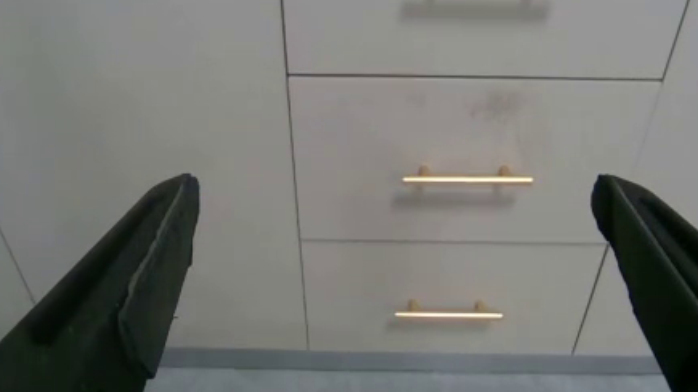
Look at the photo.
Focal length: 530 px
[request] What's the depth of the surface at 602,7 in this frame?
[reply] 54 cm.
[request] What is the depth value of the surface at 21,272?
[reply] 77 cm.
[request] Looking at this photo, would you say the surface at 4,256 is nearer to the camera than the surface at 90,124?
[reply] No.
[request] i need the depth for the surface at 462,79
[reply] 58 cm.
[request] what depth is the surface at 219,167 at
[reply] 65 cm.
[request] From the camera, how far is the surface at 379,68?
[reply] 58 cm.
